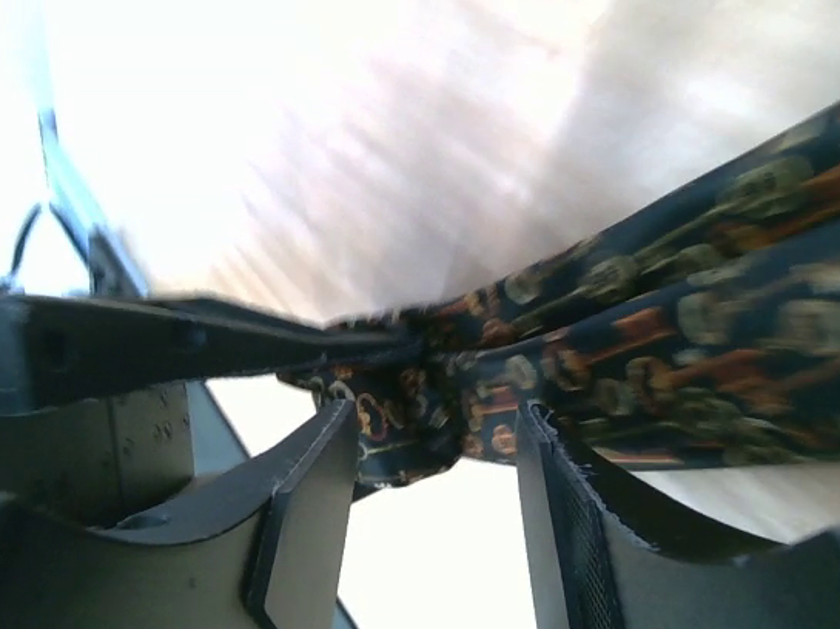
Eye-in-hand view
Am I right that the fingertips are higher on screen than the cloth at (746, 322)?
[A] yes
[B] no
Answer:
B
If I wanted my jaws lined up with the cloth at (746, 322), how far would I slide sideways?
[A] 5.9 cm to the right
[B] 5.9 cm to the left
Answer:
A
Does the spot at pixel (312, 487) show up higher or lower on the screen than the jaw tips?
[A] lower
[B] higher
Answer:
A
